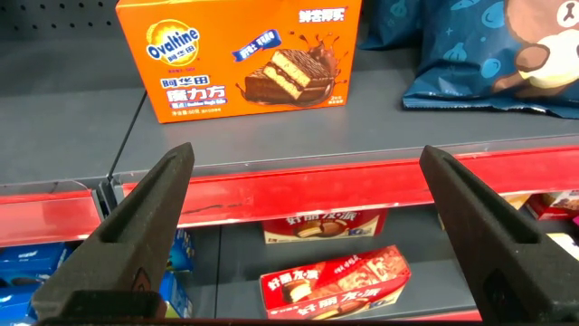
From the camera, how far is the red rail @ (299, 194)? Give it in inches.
About 10.5 inches.

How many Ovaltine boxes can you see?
You can see one Ovaltine box.

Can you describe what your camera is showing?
Your two dark gripper fingers are in front of grey store shelves with red front edges, holding boxed snacks and blue packages.

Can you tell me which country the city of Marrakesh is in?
Morocco

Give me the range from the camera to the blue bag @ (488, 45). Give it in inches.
About 10.9 inches.

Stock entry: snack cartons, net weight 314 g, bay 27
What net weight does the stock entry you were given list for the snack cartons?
314 g

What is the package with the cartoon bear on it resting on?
The upper grey shelf

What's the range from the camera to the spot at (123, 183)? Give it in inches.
About 10.0 inches.

